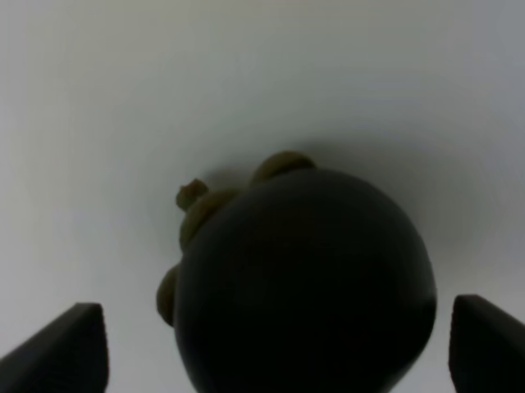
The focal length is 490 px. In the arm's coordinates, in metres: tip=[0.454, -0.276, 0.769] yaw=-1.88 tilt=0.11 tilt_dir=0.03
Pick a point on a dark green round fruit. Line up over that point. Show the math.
Dark green round fruit: pixel (303, 279)
Going straight down, the gripper lands at: (282, 326)
Gap right in the image ≈ 0.004 m
Gap up in the image ≈ 0.016 m
Image right, in the arm's axes = (cos(yaw), sin(yaw)) = (cos(-1.88), sin(-1.88)) = (-0.304, -0.953)
Image up, in the arm's axes = (-sin(yaw), cos(yaw)) = (0.953, -0.304)
Move = gap right × image right + gap up × image up = 0.004 × (-0.304, -0.953) + 0.016 × (0.953, -0.304) = (0.014, -0.009) m
Goal = tip + move = (0.454, -0.276) + (0.014, -0.009) = (0.468, -0.285) m
Distance to move = √(0.014² + (-0.009)²) = 0.017 m
Lined up before moving (within 0.02 m)? 0.017 < 0.02, so yes
